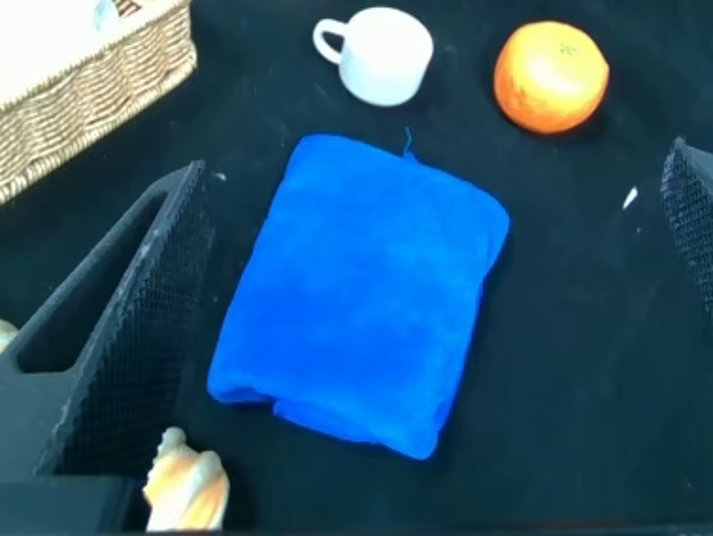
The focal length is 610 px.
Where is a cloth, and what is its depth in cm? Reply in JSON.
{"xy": [361, 282], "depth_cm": 29.6}
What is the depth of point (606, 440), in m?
0.314
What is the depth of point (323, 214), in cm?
31.5
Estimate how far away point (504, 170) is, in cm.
39.5
